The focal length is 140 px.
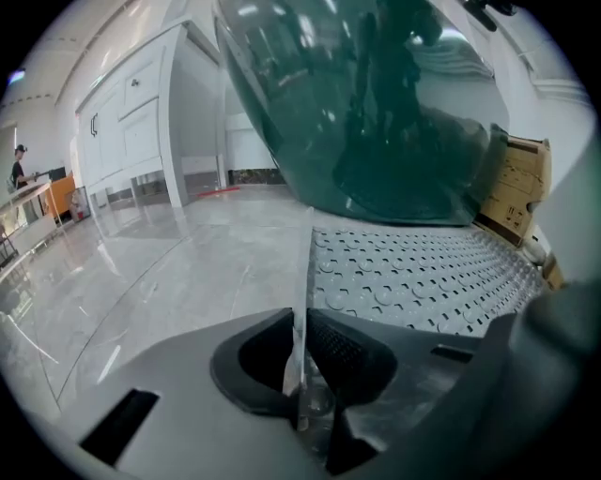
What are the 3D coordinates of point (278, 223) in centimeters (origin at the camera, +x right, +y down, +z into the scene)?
(-4.9, -3.6, 30.5)

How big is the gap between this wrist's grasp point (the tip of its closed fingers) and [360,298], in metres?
0.07

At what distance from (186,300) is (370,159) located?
1.208ft

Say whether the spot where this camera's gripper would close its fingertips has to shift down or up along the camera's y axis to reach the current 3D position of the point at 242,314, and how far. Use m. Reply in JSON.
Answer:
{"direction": "down", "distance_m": 0.020}

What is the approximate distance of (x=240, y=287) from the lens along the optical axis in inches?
6.04

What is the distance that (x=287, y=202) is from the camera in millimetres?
445

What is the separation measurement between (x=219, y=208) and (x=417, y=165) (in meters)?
0.53

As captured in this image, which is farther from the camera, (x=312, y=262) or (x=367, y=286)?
(x=312, y=262)

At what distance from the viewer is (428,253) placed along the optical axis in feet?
0.70

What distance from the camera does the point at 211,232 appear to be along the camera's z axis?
0.27m

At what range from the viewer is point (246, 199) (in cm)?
49.1

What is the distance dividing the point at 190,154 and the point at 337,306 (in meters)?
0.79

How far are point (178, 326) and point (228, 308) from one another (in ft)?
0.18

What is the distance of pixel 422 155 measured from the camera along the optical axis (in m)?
0.21

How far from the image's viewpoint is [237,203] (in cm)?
44.3

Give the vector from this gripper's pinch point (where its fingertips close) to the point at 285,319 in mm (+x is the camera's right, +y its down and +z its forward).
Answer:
(-18, 0, -21)

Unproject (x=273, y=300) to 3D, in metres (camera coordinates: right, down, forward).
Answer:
(-0.028, 0.064, 0.141)

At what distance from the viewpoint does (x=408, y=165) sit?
0.749ft

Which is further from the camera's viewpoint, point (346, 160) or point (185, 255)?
point (346, 160)

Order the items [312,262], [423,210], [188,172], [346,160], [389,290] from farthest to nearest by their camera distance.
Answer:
[188,172]
[423,210]
[346,160]
[312,262]
[389,290]

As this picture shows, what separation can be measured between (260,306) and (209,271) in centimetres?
9.4

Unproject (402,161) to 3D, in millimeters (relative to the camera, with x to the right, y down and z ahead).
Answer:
(202, -156, 226)

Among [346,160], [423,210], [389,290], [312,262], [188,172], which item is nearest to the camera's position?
[389,290]

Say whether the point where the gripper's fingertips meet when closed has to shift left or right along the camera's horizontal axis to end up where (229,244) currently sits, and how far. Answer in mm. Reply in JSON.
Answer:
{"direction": "left", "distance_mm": 130}

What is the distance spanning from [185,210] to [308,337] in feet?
1.72

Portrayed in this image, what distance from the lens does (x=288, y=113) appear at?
0.775ft

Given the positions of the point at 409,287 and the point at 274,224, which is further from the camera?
the point at 274,224
